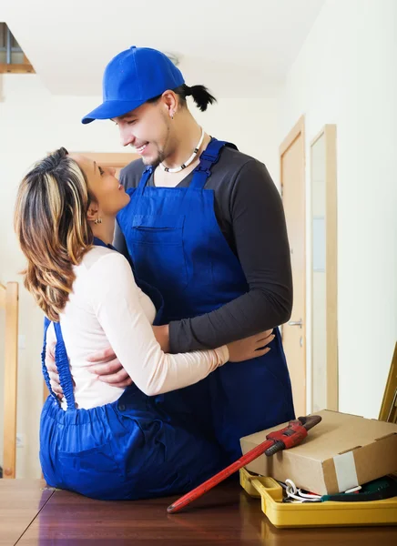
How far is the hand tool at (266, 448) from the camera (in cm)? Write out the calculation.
Edge pixels: (169, 506), (322, 418)
Actual span across the line of sight ≈ 33.0 cm
Span in the image = √((322 - 169)² + (506 - 418)²) = 177 px
Focal length ≈ 700 px
Distance = focal length × actual span / span in the image = 700 × 33.0 / 177 = 130.5 cm
